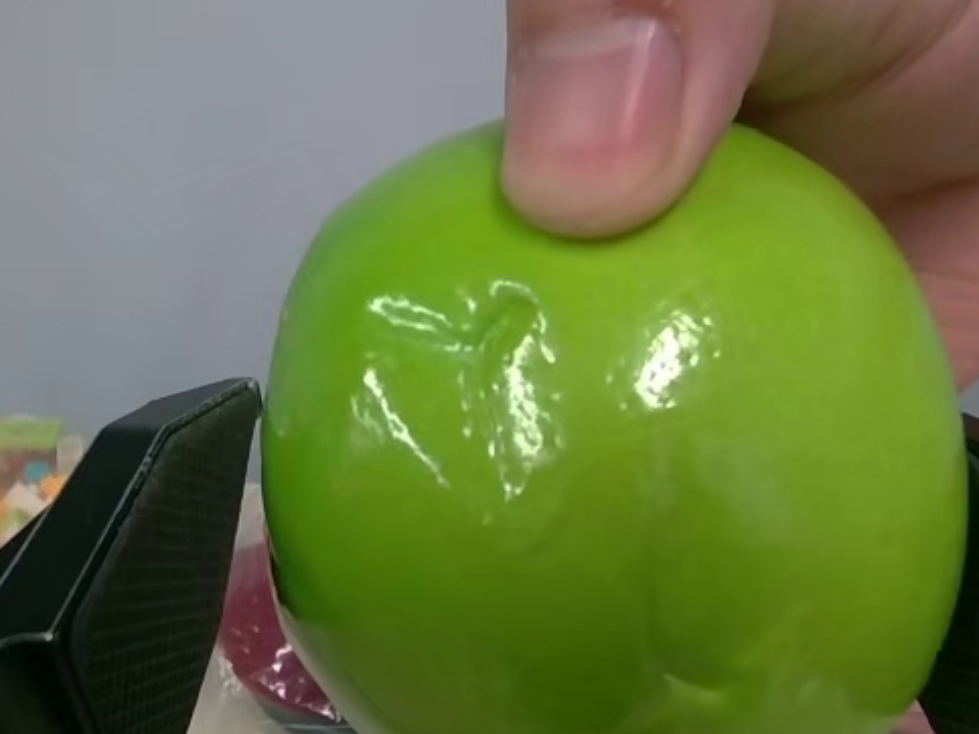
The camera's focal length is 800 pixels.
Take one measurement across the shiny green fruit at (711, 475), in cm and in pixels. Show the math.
Actual size ≈ 6.4 cm
Edge pixels: (262, 475), (967, 475)
Apparent size = 967 - 262 = 705 px
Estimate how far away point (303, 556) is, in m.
0.074
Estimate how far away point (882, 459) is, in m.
0.065
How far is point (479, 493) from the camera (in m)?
0.065
